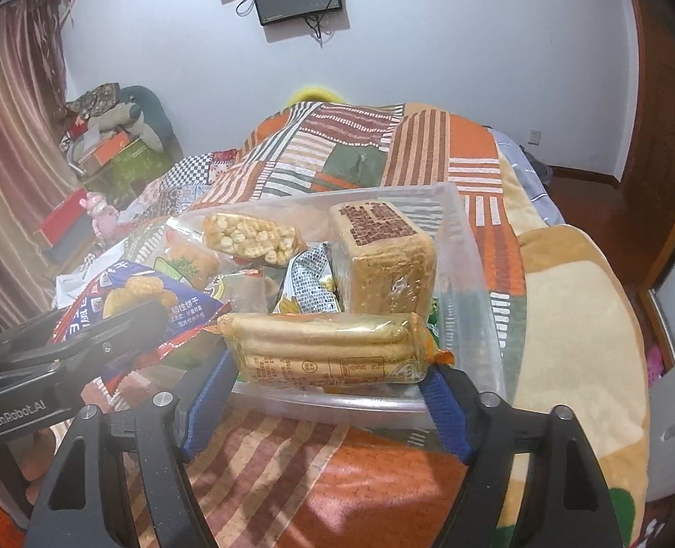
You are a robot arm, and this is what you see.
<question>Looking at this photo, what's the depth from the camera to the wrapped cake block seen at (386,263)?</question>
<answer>~11 centimetres</answer>
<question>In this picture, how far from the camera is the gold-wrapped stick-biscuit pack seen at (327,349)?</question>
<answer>~10 centimetres</answer>
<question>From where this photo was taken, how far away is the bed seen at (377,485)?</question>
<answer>~13 centimetres</answer>
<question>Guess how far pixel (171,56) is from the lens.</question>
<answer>~101 centimetres</answer>
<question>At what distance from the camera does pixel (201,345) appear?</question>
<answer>~14 centimetres</answer>
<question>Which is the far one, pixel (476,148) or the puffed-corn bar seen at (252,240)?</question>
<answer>pixel (476,148)</answer>
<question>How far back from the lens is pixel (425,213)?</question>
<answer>~21 centimetres</answer>
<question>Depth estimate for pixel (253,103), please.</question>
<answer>~127 centimetres</answer>
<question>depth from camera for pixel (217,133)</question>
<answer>~140 centimetres</answer>
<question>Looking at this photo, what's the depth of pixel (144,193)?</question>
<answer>~96 centimetres</answer>
